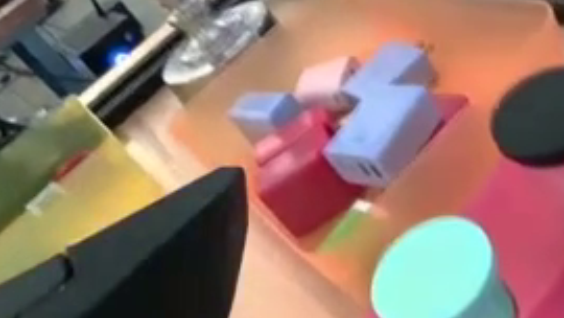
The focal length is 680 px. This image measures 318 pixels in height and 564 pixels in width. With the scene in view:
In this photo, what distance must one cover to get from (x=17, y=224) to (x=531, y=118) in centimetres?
43.7

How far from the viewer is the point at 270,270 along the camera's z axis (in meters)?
0.444

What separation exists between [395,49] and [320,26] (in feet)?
0.303

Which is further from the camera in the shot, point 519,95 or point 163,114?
point 163,114

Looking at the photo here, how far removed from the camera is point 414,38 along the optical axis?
50.2cm

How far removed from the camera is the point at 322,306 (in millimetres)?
394

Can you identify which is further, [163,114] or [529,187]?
[163,114]

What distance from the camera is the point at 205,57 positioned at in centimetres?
66.9

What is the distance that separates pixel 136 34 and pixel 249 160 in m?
2.314

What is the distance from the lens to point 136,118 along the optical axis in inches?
30.45

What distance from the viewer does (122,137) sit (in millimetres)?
757

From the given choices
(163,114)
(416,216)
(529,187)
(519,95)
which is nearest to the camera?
(519,95)

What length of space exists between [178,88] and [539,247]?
454 millimetres

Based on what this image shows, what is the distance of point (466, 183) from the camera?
33.7 centimetres

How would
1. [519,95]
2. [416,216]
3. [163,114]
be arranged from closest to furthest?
[519,95] < [416,216] < [163,114]

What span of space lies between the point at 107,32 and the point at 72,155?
2056 millimetres

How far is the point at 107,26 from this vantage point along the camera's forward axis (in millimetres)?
2754

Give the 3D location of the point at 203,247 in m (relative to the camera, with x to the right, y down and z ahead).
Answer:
(-0.010, 0.011, 0.093)

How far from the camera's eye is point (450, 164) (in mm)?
326

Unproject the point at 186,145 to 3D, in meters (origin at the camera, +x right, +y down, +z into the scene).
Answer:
(-0.069, -0.012, 0.533)

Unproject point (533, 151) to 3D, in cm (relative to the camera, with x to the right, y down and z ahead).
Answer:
(8.8, -0.2, 22.8)

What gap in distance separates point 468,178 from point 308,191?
11.7 centimetres
